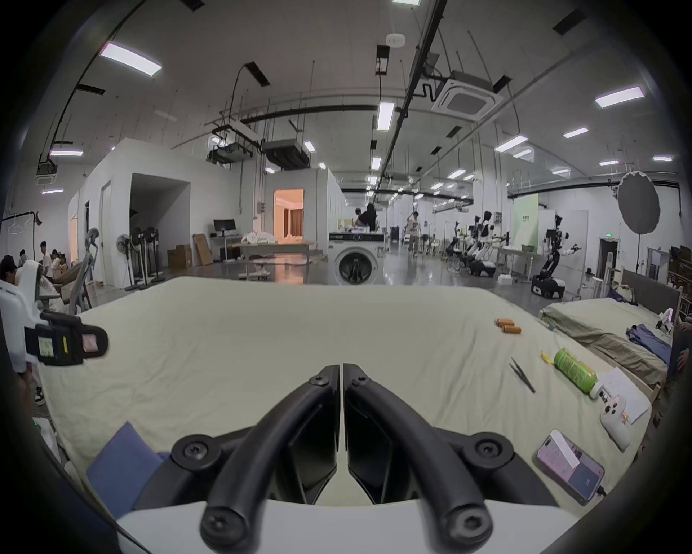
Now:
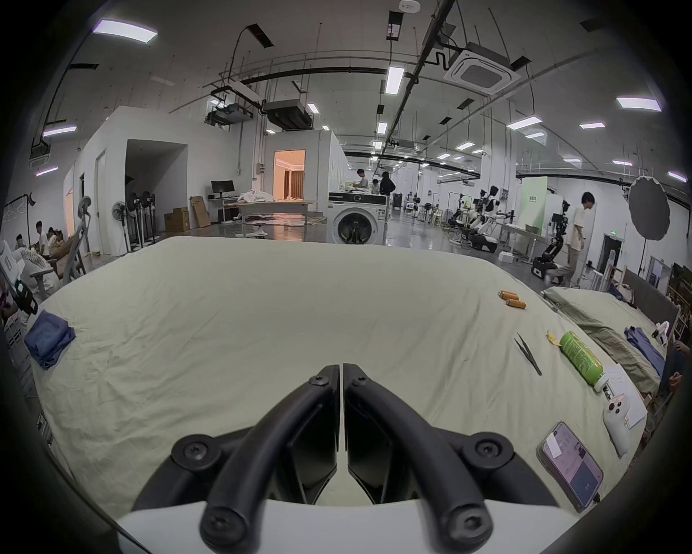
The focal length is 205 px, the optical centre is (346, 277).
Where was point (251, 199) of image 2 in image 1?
[254, 241]
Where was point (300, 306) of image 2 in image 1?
[312, 348]
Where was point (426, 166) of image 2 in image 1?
[420, 197]
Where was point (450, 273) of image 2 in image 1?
[448, 307]
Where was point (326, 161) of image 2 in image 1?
[324, 199]
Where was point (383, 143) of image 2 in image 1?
[378, 178]
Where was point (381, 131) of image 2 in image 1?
[375, 166]
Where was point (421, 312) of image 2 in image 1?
[421, 347]
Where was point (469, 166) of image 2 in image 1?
[462, 193]
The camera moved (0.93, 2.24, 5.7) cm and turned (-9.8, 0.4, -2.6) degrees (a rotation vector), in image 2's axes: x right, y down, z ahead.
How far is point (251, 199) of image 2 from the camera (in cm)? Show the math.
Same point in image 1: (254, 241)
Lens distortion: too large to triangulate
Estimated depth ≈ 198.6 cm
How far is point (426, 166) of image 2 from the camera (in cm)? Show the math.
Same point in image 1: (420, 197)
Lens distortion: too large to triangulate
Estimated depth ≈ 669.3 cm
